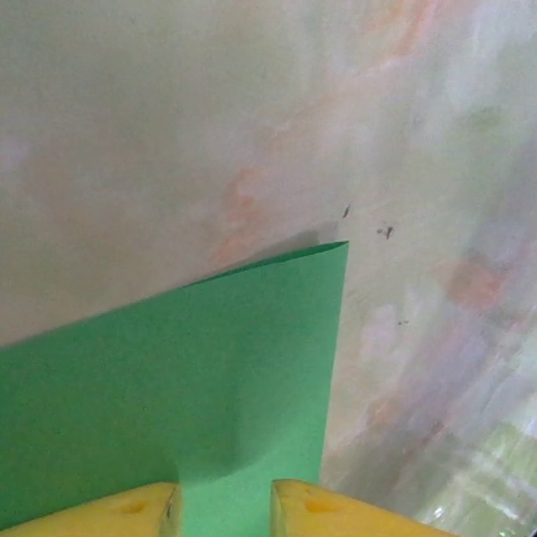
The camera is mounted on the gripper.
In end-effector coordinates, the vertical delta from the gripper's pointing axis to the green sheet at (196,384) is 20 millimeters up.
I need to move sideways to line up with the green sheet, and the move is 4 millimeters left.
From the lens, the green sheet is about 86 millimeters away.
